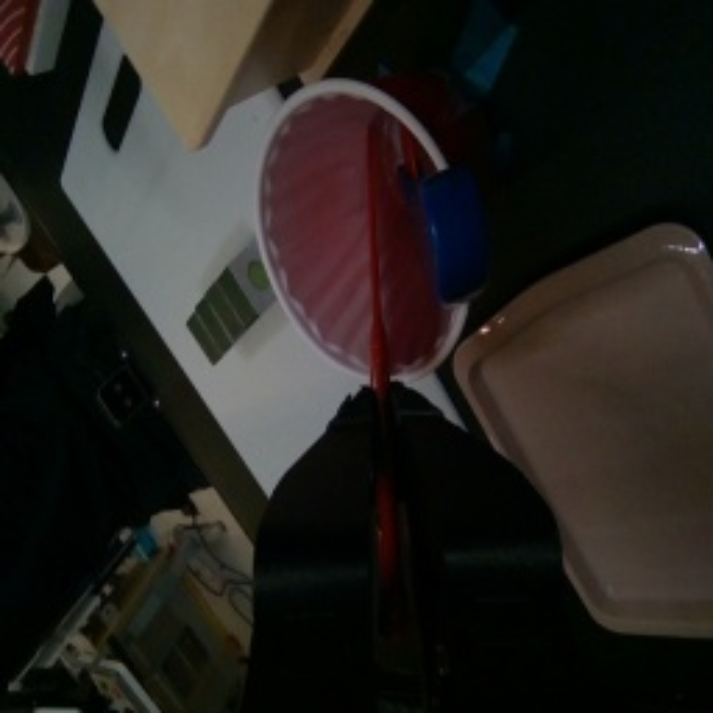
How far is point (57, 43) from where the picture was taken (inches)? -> About 14.8 in from the camera.
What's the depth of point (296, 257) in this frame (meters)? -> I'd say 0.224 m.
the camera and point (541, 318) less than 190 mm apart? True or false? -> False
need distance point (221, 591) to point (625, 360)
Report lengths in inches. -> Estimated: 98.3 in.
